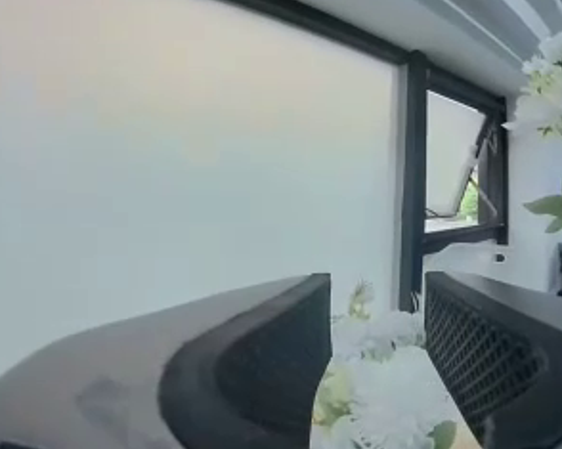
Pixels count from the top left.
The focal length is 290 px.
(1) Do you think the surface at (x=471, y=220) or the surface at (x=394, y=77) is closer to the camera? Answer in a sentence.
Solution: Looking at the surface at (x=471, y=220) and the surface at (x=394, y=77), what sits nearer the lens is the surface at (x=394, y=77).
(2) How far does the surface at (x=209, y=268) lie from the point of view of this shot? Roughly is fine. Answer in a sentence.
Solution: Seen from the camera, the surface at (x=209, y=268) lies at a depth of 928 millimetres.
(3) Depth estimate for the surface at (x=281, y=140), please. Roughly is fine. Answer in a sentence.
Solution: The surface at (x=281, y=140) lies at roughly 937 millimetres from the camera.
